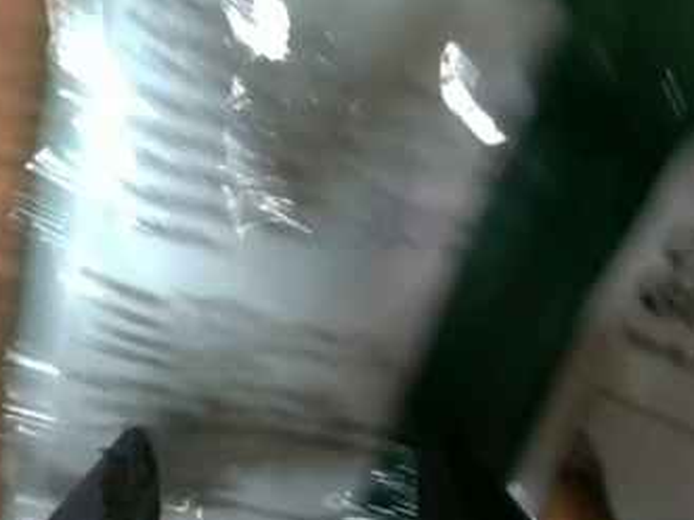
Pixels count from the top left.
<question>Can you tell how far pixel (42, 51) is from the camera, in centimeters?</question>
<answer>Its depth is about 7.8 centimeters.</answer>
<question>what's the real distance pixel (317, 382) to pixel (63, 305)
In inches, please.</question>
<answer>About 1.5 inches apart.</answer>
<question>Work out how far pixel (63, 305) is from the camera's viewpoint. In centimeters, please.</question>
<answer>9.1 centimeters or so.</answer>
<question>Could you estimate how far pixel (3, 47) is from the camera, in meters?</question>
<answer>Roughly 0.076 meters from the viewpoint.</answer>
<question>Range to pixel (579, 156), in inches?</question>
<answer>Close to 4.1 inches.</answer>
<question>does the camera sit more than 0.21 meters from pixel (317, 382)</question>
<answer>no</answer>
